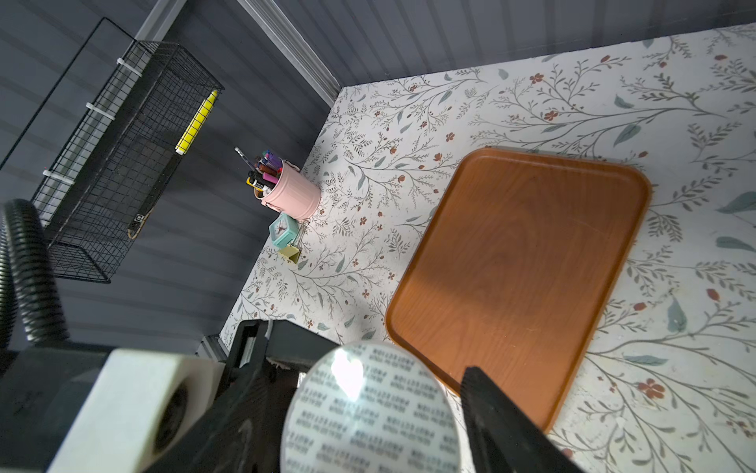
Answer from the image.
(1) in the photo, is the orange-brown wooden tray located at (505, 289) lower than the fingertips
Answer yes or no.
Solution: No.
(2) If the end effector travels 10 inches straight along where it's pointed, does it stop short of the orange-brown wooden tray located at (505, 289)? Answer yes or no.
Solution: No
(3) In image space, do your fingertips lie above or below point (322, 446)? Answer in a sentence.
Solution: In the picture, the fingertips are above point (322, 446).
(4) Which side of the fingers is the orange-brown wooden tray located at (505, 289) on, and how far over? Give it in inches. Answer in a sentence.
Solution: To line the gripper up with the orange-brown wooden tray located at (505, 289), it needs to move 7 inches right.
